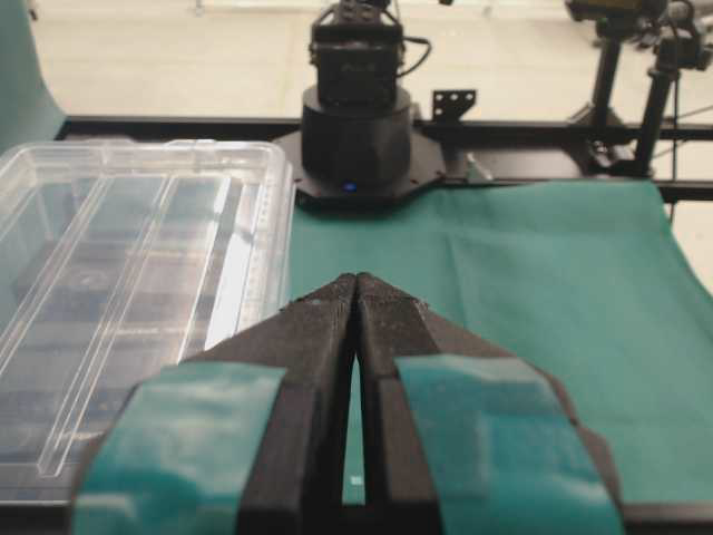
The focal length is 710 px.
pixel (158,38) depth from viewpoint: 3619 mm
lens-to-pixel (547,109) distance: 2814 mm
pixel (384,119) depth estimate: 714 mm
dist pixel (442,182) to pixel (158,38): 3202 mm
